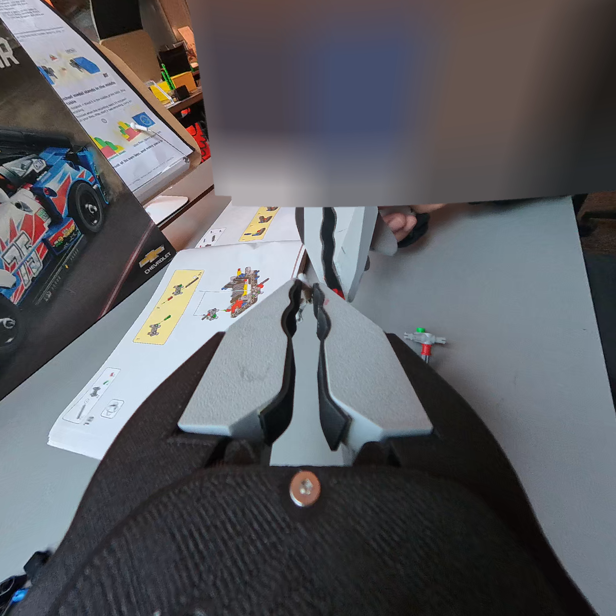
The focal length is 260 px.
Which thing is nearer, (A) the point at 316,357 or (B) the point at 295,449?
(B) the point at 295,449

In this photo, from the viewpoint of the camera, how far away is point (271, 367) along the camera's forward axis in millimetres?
81

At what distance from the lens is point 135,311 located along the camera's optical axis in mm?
329

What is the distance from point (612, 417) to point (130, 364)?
38.0 cm

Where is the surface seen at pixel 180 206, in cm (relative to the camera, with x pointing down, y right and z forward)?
(-20.8, -26.1, 52.9)

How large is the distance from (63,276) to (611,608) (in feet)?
1.574

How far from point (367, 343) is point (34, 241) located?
0.369 metres

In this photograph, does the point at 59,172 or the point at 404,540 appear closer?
the point at 404,540

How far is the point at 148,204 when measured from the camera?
583 mm

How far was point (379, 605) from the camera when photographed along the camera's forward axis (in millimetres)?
38

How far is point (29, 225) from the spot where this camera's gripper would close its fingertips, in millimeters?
317

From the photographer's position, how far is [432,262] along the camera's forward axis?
0.863 ft

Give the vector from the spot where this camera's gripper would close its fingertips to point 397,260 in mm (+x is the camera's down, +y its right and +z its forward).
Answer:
(-35, 96, 124)

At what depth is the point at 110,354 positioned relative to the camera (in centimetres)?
28.6

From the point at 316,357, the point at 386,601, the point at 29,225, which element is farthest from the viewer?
the point at 29,225

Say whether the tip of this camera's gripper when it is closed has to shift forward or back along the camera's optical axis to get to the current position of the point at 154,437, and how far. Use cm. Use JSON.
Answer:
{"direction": "back", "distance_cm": 9.0}

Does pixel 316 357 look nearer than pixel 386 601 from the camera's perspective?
No

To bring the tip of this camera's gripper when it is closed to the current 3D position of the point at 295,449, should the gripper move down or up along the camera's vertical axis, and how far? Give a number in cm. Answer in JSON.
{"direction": "down", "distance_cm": 11.3}

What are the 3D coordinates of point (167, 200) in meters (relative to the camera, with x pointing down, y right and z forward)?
(-0.236, -0.309, 0.569)

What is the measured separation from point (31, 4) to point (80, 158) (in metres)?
0.357

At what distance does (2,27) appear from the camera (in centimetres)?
22.0

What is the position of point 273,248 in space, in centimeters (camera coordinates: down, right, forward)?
(-7.4, -4.3, 32.3)

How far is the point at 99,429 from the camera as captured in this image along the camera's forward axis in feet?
0.740

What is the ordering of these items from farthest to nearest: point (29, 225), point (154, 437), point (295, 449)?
1. point (29, 225)
2. point (295, 449)
3. point (154, 437)

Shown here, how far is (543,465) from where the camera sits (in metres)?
0.143

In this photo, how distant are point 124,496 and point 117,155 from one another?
535mm

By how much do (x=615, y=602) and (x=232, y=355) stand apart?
0.191m
